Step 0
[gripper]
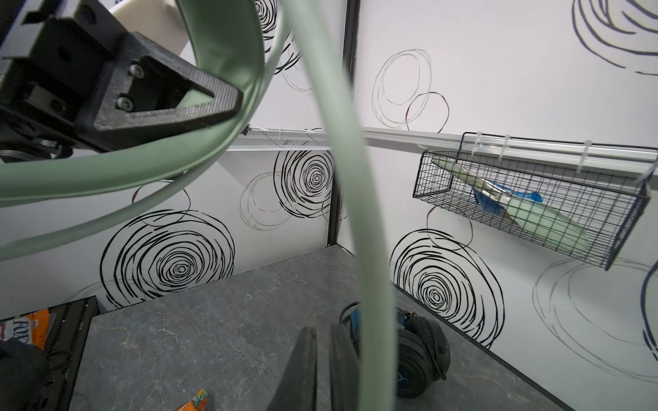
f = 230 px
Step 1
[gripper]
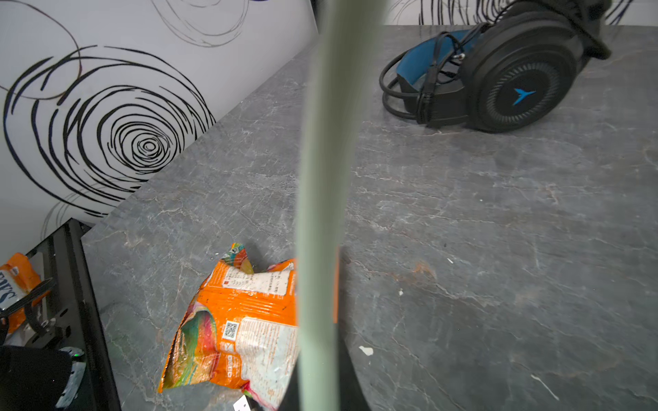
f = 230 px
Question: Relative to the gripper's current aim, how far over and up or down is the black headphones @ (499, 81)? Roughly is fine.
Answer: Move 174mm right and 87mm up.

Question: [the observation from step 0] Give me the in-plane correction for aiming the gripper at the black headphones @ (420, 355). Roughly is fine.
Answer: Go 168mm right and 297mm down.

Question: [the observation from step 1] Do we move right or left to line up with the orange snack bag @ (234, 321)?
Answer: Left, that's it.

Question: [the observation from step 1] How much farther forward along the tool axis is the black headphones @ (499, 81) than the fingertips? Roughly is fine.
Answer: 183mm more.

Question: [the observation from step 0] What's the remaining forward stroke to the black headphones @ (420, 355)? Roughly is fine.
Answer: About 173mm along the axis.

